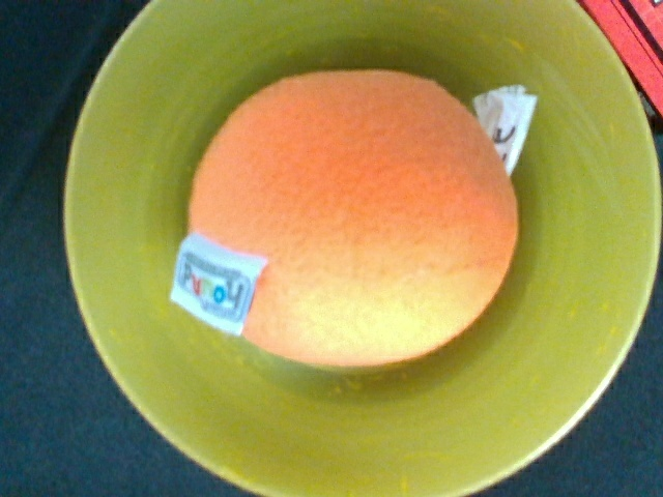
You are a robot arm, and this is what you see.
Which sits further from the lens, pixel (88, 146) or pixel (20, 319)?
Pixel (20, 319)
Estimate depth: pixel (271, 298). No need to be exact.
12 centimeters
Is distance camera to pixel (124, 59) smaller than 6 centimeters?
No
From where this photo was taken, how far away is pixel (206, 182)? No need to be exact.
13 centimeters
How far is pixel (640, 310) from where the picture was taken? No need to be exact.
13 centimeters
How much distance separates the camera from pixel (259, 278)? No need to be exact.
12 centimeters
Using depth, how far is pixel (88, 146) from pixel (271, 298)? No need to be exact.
5 centimeters
